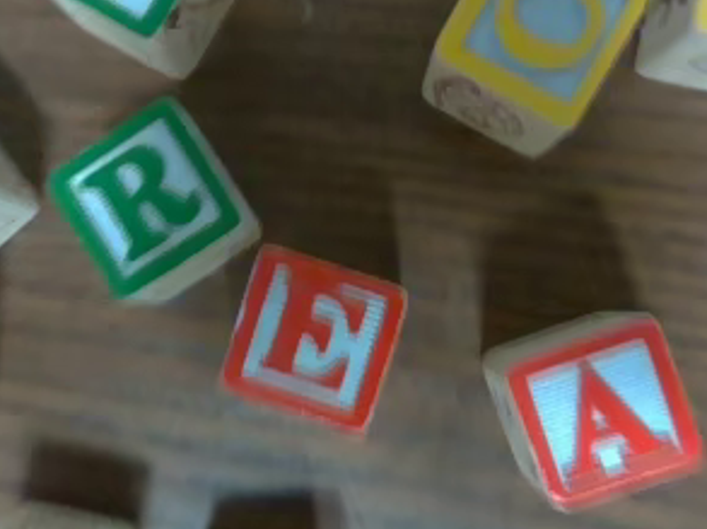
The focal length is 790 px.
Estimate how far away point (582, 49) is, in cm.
14.2
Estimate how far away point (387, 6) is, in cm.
17.5
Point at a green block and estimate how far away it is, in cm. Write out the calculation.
Pixel: (148, 194)
Opposite edges: (87, 249), (217, 165)
Size in the image = sqrt((217 - 87)**2 + (249 - 165)**2) = 155 px
Physical size ~ 3.0 cm
Distance from the camera = focal length * physical size / size in the image = 790 * 3.0 / 155 = 15.3 cm
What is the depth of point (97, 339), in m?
0.186
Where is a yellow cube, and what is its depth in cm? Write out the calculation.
Pixel: (548, 8)
Opposite edges: (462, 0), (602, 80)
Size in the image = sqrt((602 - 462)**2 + (80 - 0)**2) = 161 px
Physical size ~ 3.0 cm
Distance from the camera = focal length * physical size / size in the image = 790 * 3.0 / 161 = 14.7 cm
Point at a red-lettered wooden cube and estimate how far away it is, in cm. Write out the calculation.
Pixel: (319, 324)
Opposite edges: (241, 315), (390, 363)
Size in the image = sqrt((390 - 241)**2 + (363 - 315)**2) = 157 px
Physical size ~ 3.0 cm
Distance from the camera = focal length * physical size / size in the image = 790 * 3.0 / 157 = 15.1 cm
